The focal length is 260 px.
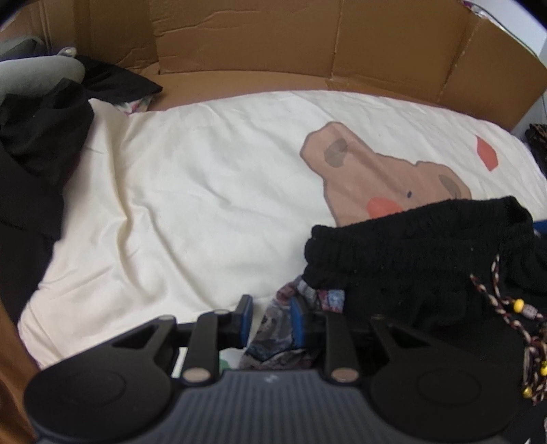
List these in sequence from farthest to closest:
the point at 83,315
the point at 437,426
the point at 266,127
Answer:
the point at 266,127 → the point at 83,315 → the point at 437,426

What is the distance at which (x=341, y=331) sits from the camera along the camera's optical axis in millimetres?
85

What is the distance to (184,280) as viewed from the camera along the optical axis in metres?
0.167

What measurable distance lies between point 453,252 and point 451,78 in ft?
1.226

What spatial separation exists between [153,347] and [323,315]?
0.068 metres

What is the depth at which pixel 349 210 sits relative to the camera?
19.9cm

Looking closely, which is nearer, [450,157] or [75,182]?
[75,182]

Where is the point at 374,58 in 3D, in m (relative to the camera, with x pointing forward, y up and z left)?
(0.320, 0.306, -0.173)

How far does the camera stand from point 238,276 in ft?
0.562

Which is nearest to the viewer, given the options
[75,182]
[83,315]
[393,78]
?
[83,315]

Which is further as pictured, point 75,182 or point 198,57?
point 198,57

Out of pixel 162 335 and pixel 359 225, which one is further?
pixel 359 225

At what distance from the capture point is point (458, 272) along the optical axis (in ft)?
0.540

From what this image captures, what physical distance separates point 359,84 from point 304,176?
0.902 feet

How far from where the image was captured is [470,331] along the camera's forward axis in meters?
0.142

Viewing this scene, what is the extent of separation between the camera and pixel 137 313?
0.154 meters

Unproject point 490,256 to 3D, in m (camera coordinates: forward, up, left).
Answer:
(0.173, -0.015, -0.205)

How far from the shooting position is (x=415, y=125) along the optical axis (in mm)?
279

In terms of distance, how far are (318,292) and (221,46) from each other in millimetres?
421

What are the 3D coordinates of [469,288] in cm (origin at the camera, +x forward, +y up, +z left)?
(16.1, -3.9, -16.4)

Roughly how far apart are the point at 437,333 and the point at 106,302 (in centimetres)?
24.0

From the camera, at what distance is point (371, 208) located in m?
0.200

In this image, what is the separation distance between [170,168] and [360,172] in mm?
172
